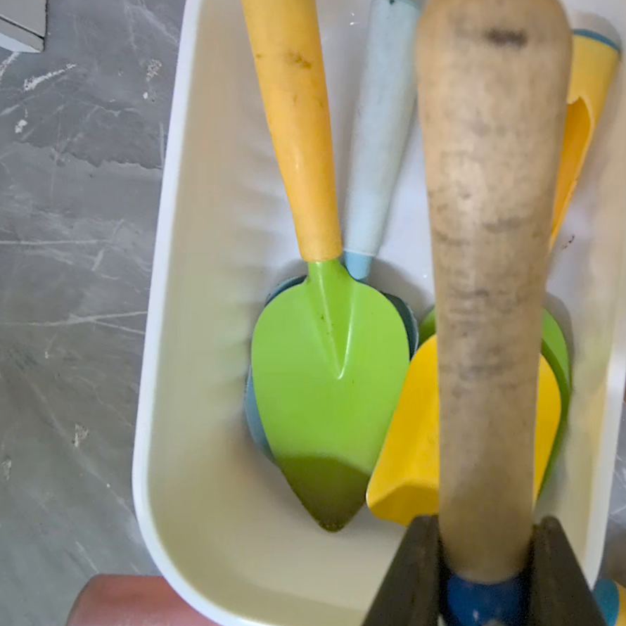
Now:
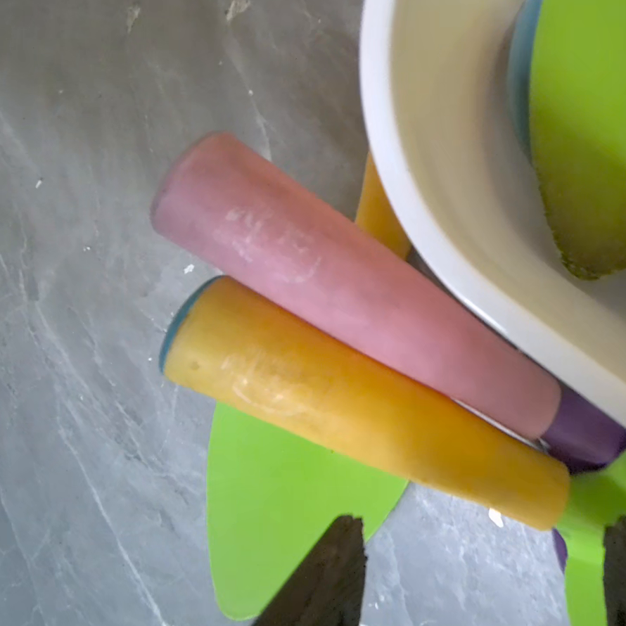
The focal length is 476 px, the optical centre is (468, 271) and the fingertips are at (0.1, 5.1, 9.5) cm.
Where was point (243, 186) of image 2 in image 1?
[109, 611]
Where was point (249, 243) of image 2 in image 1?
out of view
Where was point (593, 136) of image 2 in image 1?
[312, 450]
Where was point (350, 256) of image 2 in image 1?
[184, 614]
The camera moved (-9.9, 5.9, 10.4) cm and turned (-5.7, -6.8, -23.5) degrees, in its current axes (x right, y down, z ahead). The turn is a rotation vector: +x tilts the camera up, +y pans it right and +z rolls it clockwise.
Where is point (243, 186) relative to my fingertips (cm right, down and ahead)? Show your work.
Same point in image 1: (109, 611)
Lens distortion: small, but non-square pixels can throw off triangulation
Depth ≈ 10.3 cm
Right of the camera = (x − centre x) × depth / focal length = (243 − 468) × 10.3 / 476 = -4.9 cm
Down from the camera = (y − centre y) × depth / focal length = (186 − 271) × 10.3 / 476 = -1.8 cm
Offset = (right, down, depth) − fingertips = (-4.9, -1.8, 10.3) − (0.1, 5.1, 9.5) = (-5.0, -6.9, 0.8) cm
Between the fingers? no
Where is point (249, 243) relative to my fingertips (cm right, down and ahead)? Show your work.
Same point in image 1: out of view, so can't triangulate
Depth ≈ 10.6 cm
Right of the camera = (x − centre x) × depth / focal length = (249 − 468) × 10.6 / 476 = -4.9 cm
Down from the camera = (y − centre y) × depth / focal length = (243 − 271) × 10.6 / 476 = -0.6 cm
Offset = (right, down, depth) − fingertips = (-4.9, -0.6, 10.6) − (0.1, 5.1, 9.5) = (-5.0, -5.7, 1.1) cm
Between the fingers? no
